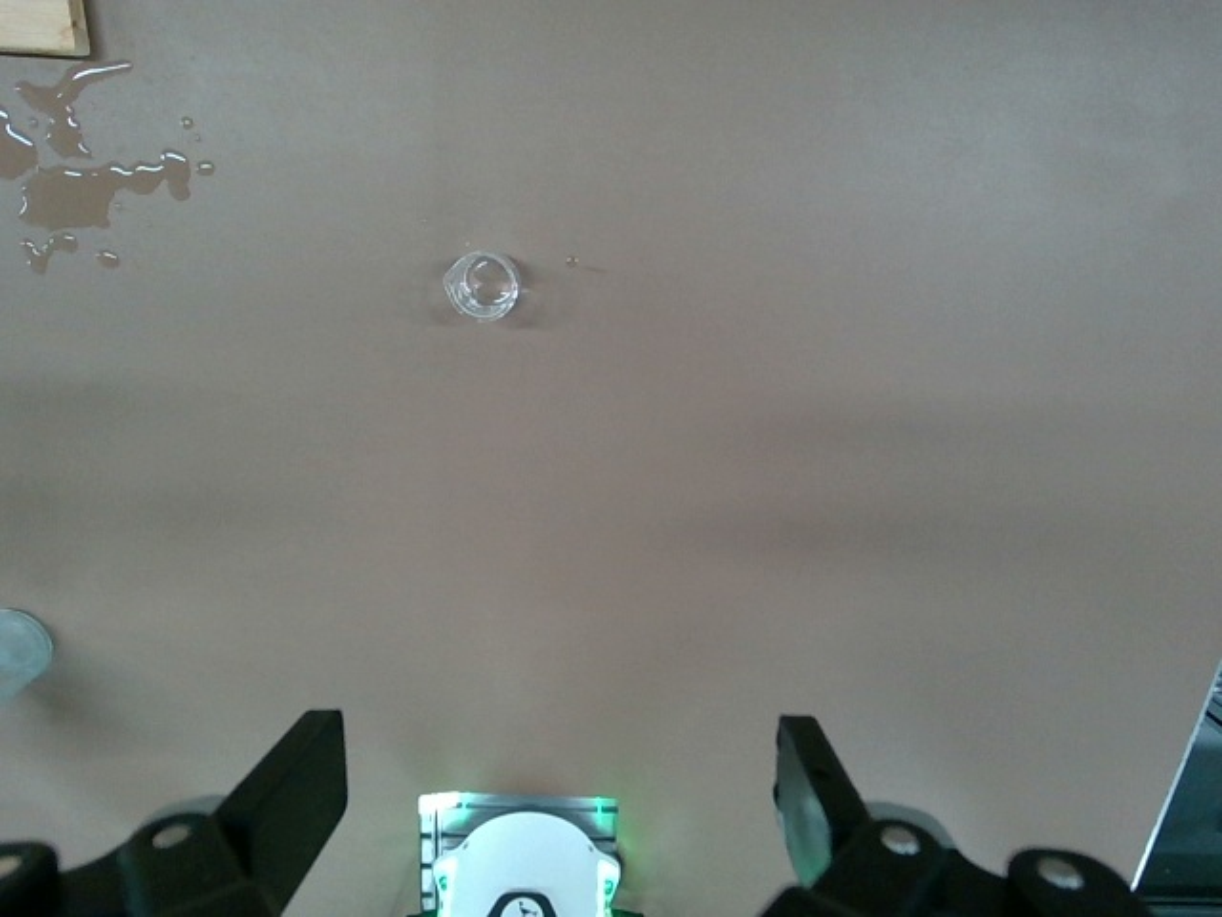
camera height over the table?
0.594 m

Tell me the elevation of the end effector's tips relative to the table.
0.457 m

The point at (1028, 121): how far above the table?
0.000 m

